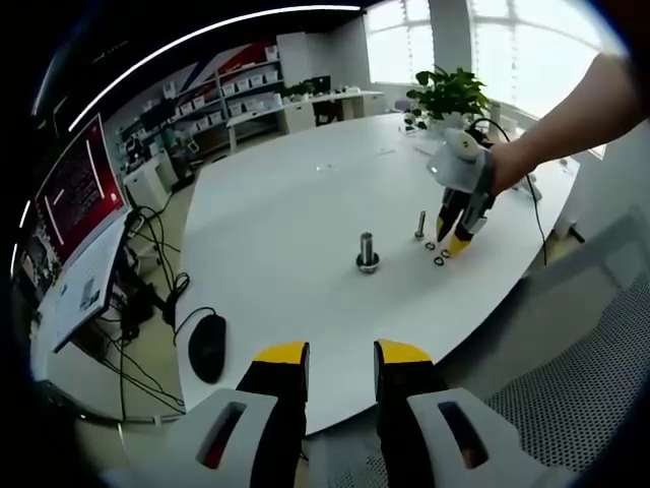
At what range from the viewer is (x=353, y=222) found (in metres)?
0.440

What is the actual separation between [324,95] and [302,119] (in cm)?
86.3

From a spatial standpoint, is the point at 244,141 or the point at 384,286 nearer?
the point at 384,286

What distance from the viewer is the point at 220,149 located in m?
3.960

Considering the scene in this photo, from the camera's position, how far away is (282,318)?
30.5 cm

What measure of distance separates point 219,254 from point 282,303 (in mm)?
213

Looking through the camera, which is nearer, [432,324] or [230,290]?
[432,324]

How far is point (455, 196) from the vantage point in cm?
29.8

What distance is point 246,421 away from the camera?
0.153 feet

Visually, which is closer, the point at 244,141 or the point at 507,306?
the point at 507,306

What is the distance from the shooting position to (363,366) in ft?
0.797

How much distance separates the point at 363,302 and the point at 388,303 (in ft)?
0.123

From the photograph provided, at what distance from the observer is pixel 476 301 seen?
27.6 cm

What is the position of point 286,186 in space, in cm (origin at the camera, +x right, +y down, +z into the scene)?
(-14.5, -17.7, 59.3)

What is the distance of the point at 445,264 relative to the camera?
335 mm

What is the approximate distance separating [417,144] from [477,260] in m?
0.595

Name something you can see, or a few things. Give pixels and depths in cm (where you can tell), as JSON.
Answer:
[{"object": "black mouse", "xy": [207, 346], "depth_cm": 25.0}, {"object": "screen", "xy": [77, 219]}, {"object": "large stud", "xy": [367, 251], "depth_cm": 31.9}, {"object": "washers", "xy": [439, 260], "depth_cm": 34.3}, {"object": "potted plant", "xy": [447, 94], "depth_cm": 67.4}]

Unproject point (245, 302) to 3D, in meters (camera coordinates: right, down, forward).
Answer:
(-0.155, 0.091, 0.332)
